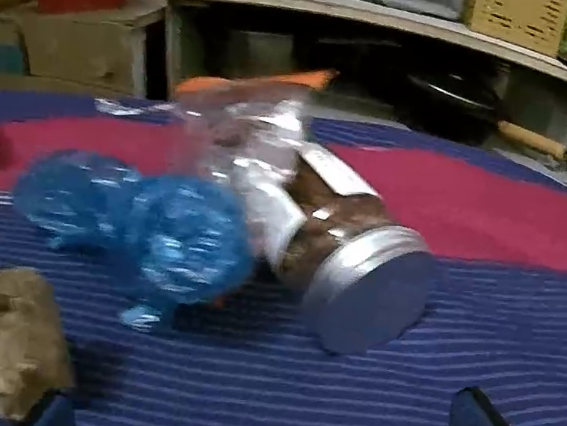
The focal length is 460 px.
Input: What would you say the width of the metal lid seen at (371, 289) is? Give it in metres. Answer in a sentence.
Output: Edge to edge, the metal lid seen at (371, 289) spans 0.052 m.
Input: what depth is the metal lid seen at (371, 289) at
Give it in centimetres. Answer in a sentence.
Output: In this image, the depth of the metal lid seen at (371, 289) is roughly 16.4 cm.
